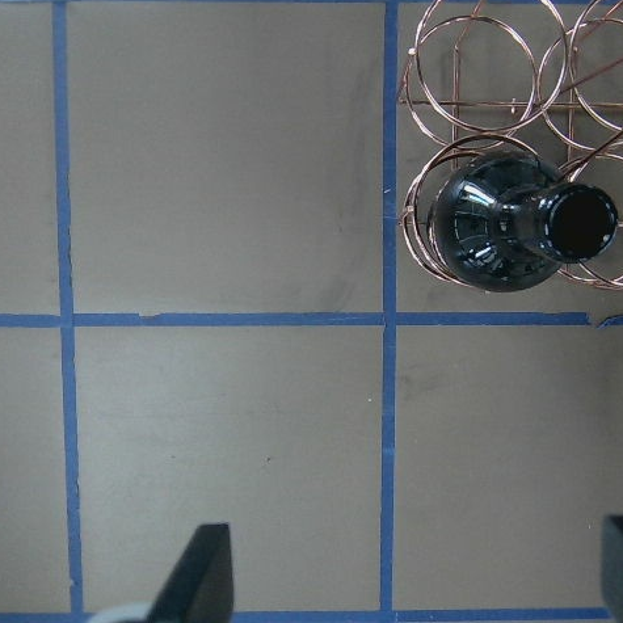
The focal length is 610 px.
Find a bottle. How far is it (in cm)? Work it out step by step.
Location: (505, 222)
Edge pixels: (488, 288), (551, 166)
Span in the image = sqrt((551 - 488)**2 + (288 - 166)**2) = 137 px
Real span ~ 6.6 cm
Depth = focal length * real span / span in the image = 610 * 6.6 / 137 = 29.4 cm
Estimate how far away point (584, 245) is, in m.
0.210
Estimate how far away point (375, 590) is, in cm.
48.3
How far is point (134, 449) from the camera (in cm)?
46.9
